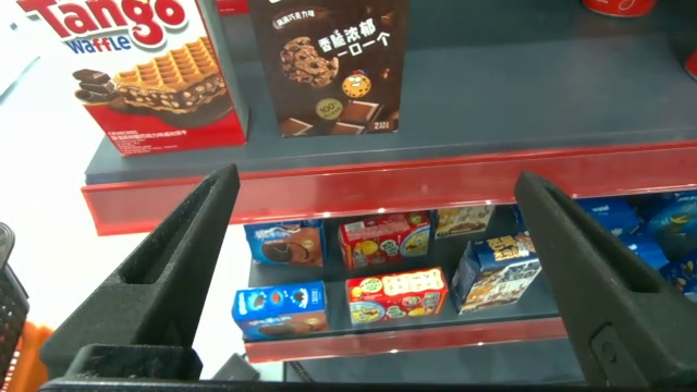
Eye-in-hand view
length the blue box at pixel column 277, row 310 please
Around 12.3 centimetres, longest side.

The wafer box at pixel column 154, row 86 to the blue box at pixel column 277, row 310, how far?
Around 33.8 centimetres.

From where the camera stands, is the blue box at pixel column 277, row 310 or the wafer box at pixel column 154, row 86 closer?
Pretty sure it's the wafer box.

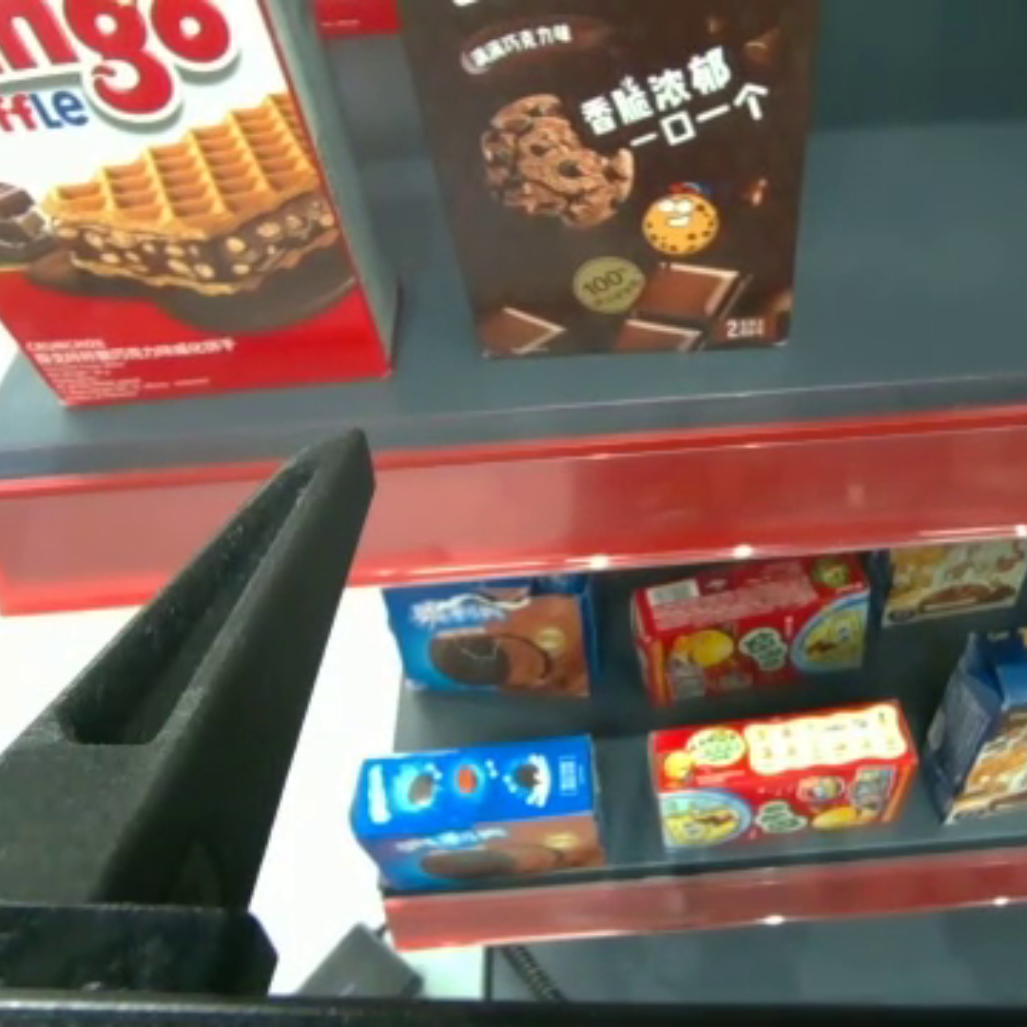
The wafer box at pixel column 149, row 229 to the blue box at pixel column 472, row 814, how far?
Around 33.7 centimetres.

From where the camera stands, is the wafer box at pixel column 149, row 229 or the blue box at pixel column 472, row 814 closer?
Pretty sure it's the wafer box.

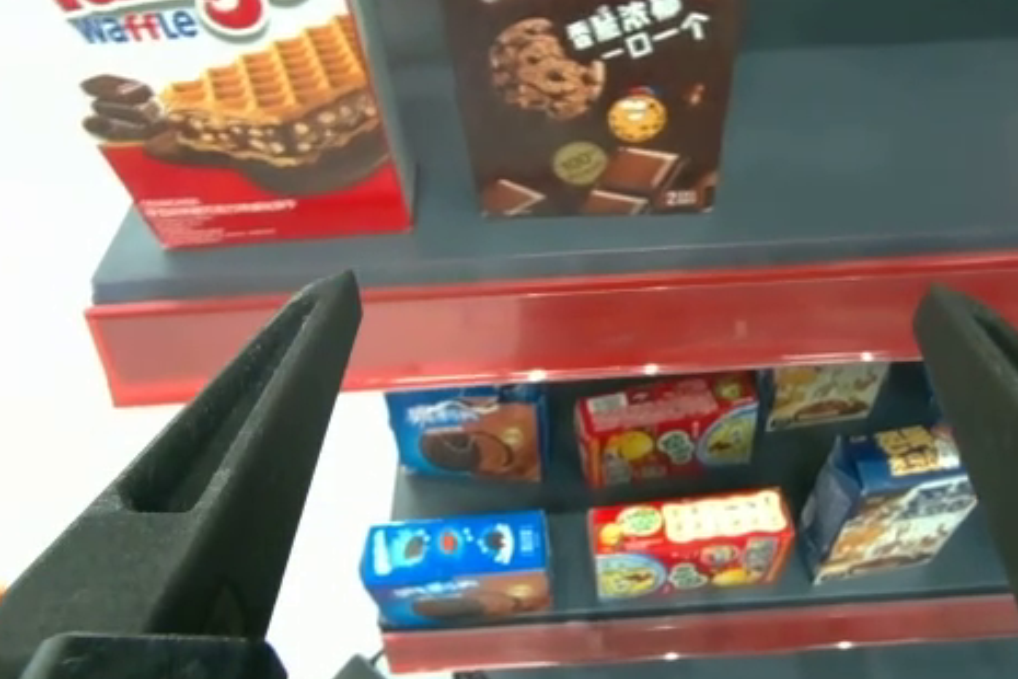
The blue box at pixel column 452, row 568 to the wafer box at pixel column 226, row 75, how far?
Around 35.0 centimetres.

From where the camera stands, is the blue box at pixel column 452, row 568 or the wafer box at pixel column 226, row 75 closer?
Pretty sure it's the wafer box.

